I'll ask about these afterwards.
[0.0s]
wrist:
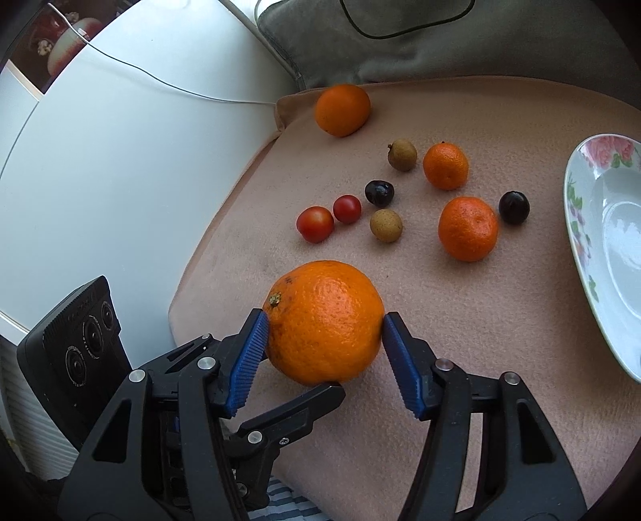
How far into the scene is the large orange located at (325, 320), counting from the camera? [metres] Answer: Maybe 0.106 metres.
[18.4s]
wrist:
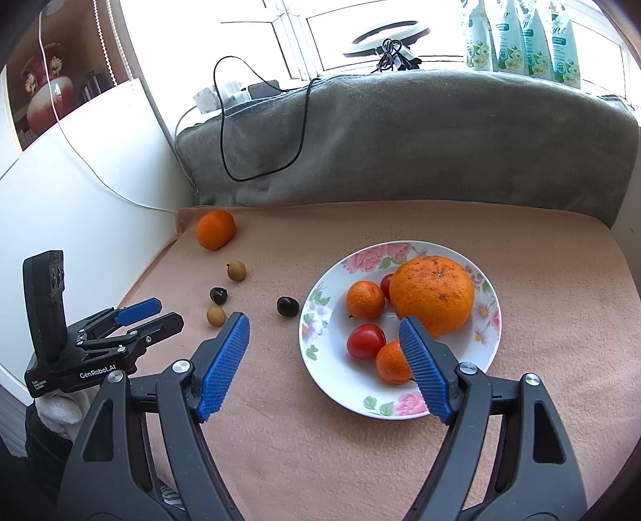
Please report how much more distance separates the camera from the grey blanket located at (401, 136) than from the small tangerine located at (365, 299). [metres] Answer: Around 0.044 metres, I think.
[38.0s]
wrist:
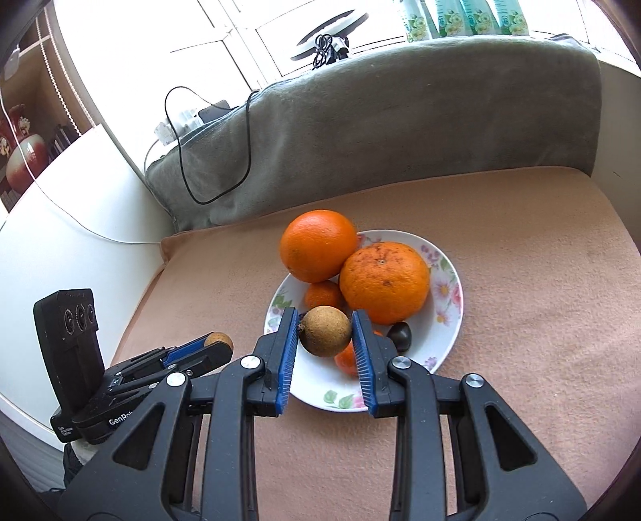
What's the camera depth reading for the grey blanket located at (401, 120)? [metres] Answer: It's 0.242 metres away.
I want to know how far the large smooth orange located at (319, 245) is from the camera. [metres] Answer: 0.205 metres.
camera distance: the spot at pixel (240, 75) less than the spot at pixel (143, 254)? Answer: No
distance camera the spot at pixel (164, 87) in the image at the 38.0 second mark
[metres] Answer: It's 0.460 metres away.
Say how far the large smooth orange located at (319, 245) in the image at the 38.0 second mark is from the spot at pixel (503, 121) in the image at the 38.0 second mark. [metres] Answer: That's roughly 0.261 metres.
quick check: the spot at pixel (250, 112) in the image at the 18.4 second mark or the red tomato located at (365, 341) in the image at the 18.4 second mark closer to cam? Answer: The red tomato located at (365, 341) in the image at the 18.4 second mark, by the look of it.
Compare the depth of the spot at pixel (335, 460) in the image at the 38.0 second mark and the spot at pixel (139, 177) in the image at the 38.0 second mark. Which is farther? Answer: The more distant is the spot at pixel (139, 177) in the image at the 38.0 second mark.
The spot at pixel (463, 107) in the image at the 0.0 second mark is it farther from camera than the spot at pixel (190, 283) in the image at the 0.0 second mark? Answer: No
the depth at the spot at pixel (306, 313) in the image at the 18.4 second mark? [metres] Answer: That's 0.225 metres.
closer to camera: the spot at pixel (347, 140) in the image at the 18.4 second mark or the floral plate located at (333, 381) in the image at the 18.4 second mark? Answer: It's the floral plate located at (333, 381) in the image at the 18.4 second mark.
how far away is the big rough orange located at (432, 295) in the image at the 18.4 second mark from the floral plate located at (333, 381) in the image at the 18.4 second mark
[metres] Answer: Best guess: 0.100 metres.
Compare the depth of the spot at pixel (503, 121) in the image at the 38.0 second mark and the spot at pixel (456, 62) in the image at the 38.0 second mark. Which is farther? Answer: It's the spot at pixel (503, 121) in the image at the 38.0 second mark.
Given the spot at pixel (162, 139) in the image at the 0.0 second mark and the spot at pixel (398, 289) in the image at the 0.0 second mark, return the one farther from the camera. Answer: The spot at pixel (162, 139) in the image at the 0.0 second mark, by depth.
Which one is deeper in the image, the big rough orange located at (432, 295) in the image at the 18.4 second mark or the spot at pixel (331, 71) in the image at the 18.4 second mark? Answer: The spot at pixel (331, 71) in the image at the 18.4 second mark, I'd say.
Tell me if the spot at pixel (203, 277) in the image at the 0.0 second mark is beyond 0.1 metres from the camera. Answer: Yes
